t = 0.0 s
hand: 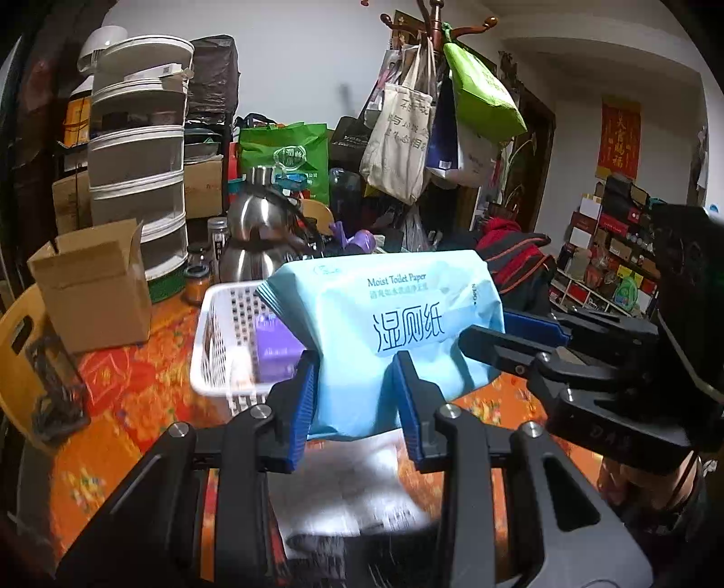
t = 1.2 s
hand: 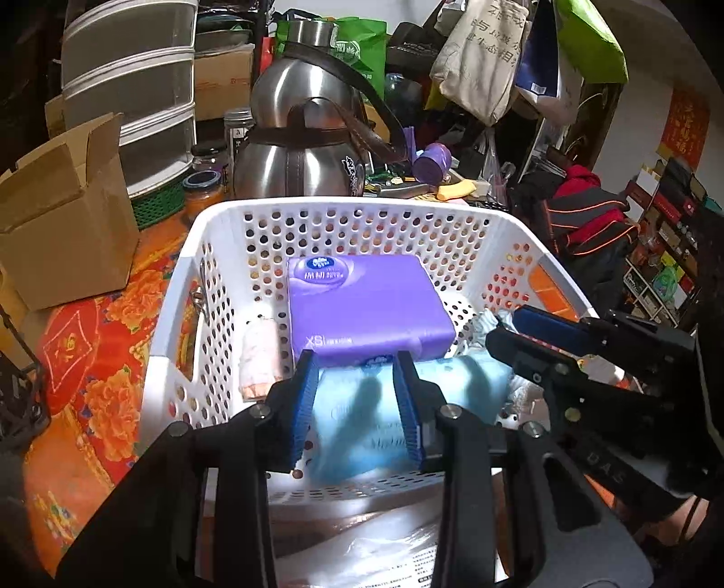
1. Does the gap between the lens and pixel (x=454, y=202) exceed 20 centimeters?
Yes.
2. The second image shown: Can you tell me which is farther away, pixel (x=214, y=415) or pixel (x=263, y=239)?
Pixel (x=263, y=239) is further.
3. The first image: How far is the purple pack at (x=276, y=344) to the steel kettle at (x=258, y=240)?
19.4 centimeters
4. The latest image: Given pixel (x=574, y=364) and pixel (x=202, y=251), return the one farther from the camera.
The farther one is pixel (x=202, y=251).
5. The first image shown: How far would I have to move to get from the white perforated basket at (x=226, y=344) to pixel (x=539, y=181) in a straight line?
Looks like 330.6 centimeters.
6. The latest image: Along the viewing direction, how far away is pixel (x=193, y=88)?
30.8 centimeters or so.
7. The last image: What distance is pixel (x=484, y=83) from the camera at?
It's 51.2 centimeters away.
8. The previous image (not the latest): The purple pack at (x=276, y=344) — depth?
Depth: 34.7 centimeters.
